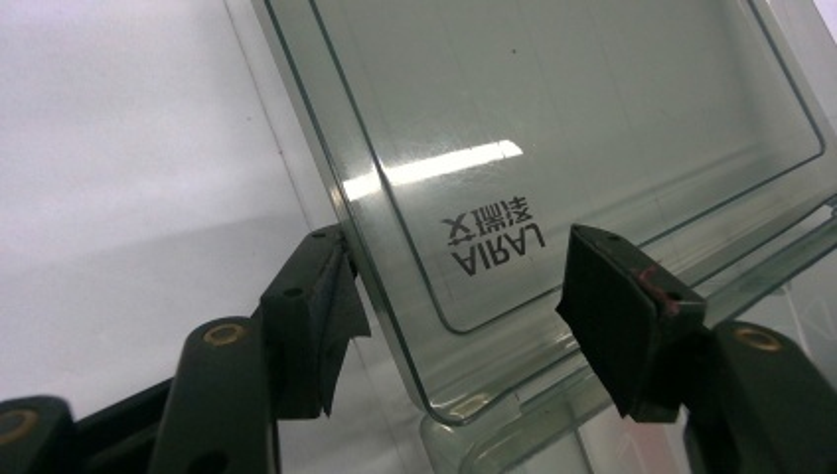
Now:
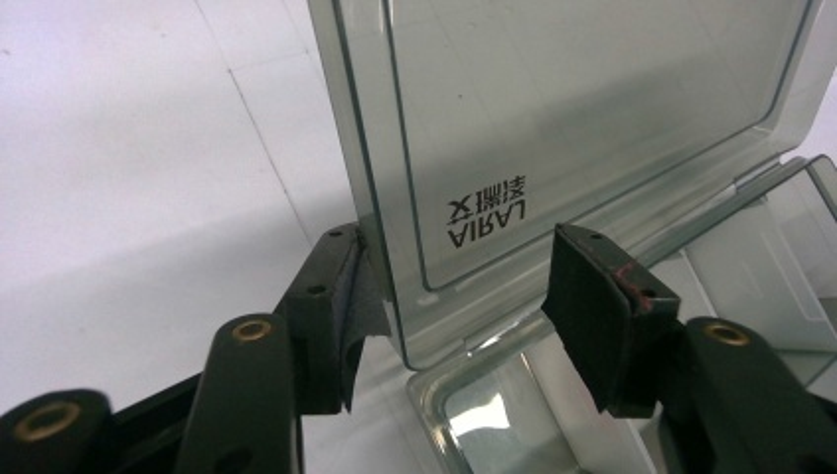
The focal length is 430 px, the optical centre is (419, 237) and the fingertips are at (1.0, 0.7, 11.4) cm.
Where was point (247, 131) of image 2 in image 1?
[235, 62]
